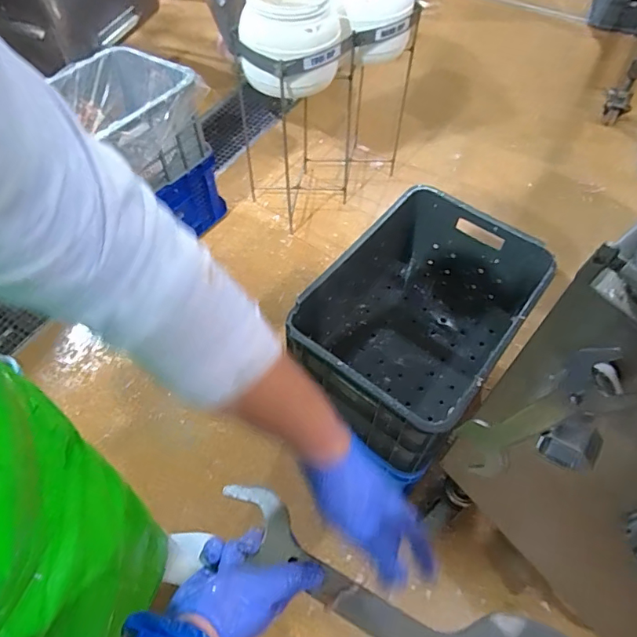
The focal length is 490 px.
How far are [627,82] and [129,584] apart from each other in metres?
2.42

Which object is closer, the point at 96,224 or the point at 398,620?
the point at 96,224

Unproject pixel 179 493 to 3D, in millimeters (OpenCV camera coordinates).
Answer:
(-344, 429, 1209)

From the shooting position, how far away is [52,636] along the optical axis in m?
0.56

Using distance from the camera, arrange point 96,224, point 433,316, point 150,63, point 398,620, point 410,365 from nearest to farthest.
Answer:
point 96,224, point 398,620, point 410,365, point 433,316, point 150,63

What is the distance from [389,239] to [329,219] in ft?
2.01

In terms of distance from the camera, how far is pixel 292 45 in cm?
117.6

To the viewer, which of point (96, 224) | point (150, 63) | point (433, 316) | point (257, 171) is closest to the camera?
point (96, 224)

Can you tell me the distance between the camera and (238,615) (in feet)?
1.29

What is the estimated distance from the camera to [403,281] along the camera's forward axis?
1.30 meters

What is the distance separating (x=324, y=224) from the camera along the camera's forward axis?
171.6cm

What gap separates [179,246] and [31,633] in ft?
1.44

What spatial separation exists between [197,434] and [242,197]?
2.917 ft

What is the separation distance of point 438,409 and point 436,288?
1.141 feet

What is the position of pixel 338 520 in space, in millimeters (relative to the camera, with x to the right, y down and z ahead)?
(17, 174, 430)

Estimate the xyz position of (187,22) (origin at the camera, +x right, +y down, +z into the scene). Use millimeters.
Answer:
(-675, -1524, 2405)

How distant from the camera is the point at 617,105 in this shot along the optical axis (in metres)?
2.03

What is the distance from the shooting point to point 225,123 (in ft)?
6.25

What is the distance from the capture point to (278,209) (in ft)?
5.64

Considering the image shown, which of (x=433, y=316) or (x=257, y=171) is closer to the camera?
(x=433, y=316)

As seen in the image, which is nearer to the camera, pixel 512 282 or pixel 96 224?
pixel 96 224

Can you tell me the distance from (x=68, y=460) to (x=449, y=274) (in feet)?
3.20

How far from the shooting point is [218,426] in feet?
4.26
